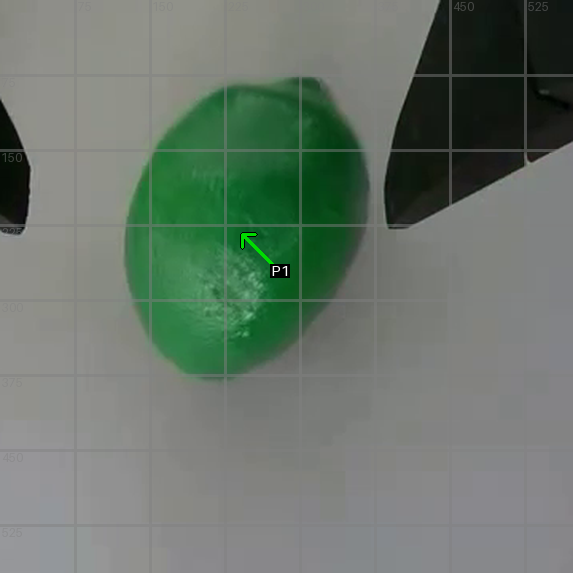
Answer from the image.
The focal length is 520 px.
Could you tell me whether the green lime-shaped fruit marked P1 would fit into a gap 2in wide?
No
